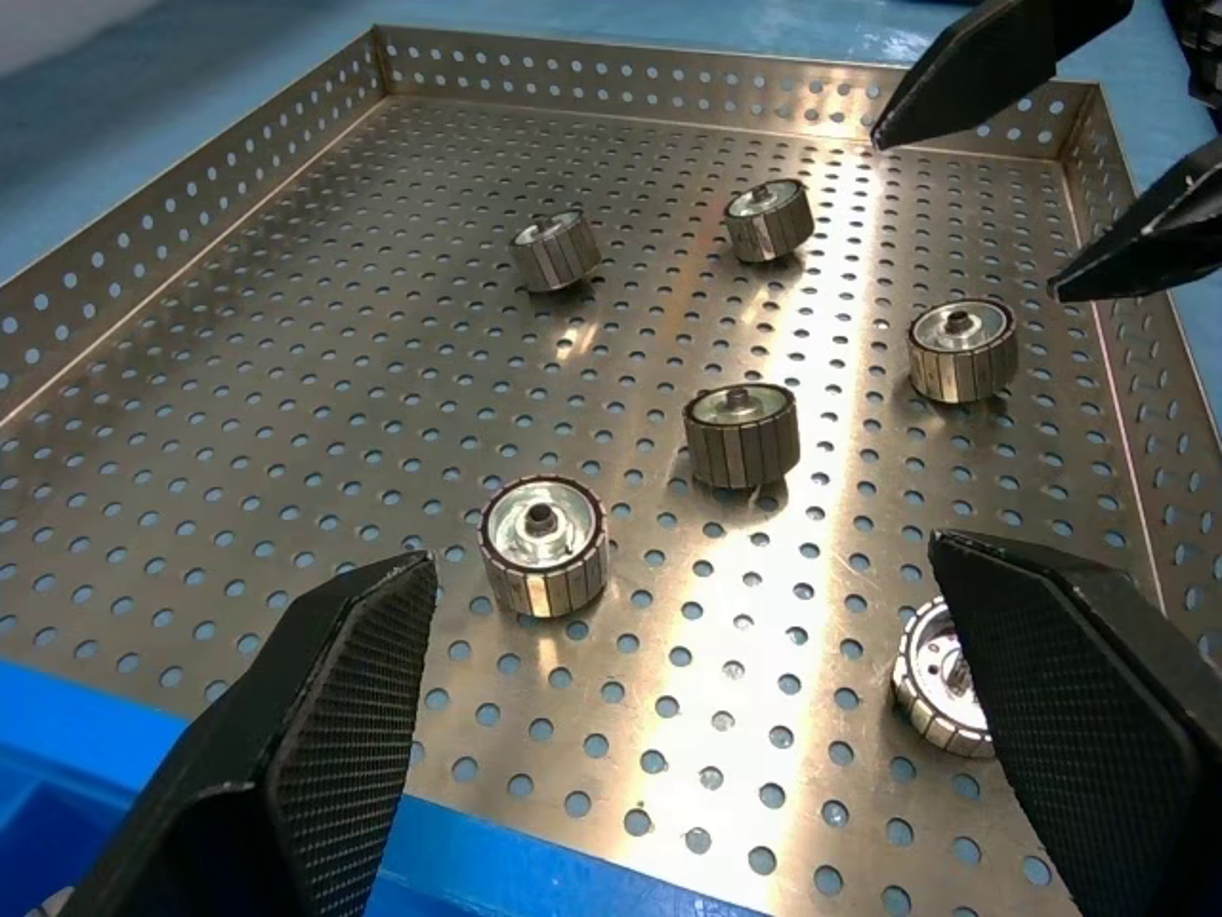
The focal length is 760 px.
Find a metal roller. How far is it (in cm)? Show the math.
Position in the image: (739, 428)
Endpoints: (688, 442), (796, 430)
Apparent size = √((796 - 688)² + (442 - 430)²) = 109 px
Physical size ≈ 3.4 cm
Depth = focal length · physical size / apparent size = 760 · 3.4 / 109 = 23.7 cm
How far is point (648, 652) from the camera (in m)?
0.206
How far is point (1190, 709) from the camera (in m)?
0.061
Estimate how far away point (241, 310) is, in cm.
31.4
